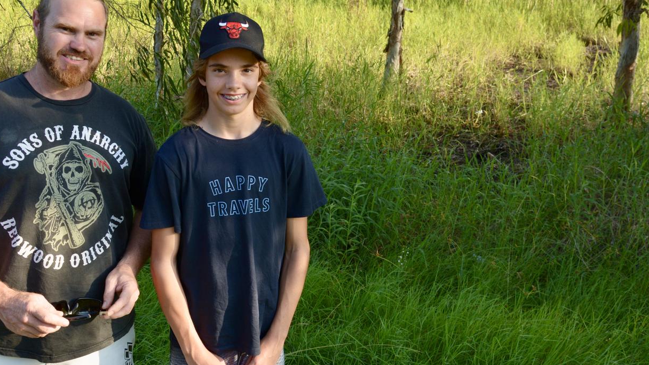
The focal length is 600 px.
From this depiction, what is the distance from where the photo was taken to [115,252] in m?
2.00

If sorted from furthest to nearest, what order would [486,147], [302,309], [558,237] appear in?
[486,147] > [558,237] > [302,309]

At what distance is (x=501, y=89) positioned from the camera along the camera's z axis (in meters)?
6.01

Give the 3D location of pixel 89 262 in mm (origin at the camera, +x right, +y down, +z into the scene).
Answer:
(-758, 260, 1929)

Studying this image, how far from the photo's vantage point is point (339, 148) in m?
4.88

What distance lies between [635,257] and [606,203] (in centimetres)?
65

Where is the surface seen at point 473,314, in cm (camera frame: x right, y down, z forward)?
(82, 72, 330)

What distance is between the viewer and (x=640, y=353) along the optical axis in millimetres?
3223

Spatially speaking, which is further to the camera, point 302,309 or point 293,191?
point 302,309

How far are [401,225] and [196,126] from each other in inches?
94.7

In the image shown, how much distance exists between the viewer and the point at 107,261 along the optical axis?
77.4 inches

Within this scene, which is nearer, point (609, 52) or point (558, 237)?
point (558, 237)

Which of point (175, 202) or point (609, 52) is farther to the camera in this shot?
point (609, 52)

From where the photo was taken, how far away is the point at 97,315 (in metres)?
1.94

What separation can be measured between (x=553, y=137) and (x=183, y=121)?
12.8 feet

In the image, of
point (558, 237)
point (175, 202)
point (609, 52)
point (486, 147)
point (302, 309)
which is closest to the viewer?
point (175, 202)

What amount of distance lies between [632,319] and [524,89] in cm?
356

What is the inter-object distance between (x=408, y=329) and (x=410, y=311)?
0.34ft

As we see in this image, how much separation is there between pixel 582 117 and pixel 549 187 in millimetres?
1358

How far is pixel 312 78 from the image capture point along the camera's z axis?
230 inches

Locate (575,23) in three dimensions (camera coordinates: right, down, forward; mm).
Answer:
(3499, -2220, 8389)

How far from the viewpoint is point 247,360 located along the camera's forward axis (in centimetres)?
198

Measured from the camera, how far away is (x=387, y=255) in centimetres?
398
